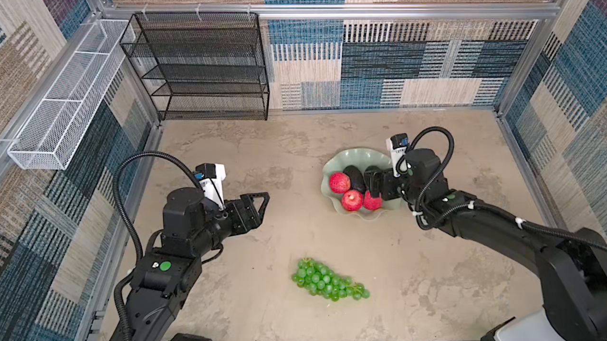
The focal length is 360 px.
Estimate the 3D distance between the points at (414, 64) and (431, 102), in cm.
17.9
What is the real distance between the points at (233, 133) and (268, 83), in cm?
20.1
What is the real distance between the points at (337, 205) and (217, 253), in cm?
36.4
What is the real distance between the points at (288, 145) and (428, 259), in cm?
52.4
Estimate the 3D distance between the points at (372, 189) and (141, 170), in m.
0.76
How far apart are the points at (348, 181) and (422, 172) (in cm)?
30.6
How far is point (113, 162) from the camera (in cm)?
102.2
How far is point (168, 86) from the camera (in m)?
1.15
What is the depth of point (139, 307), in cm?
49.5
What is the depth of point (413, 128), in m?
1.20
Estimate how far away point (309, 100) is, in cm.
124.4
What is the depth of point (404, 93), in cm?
123.4
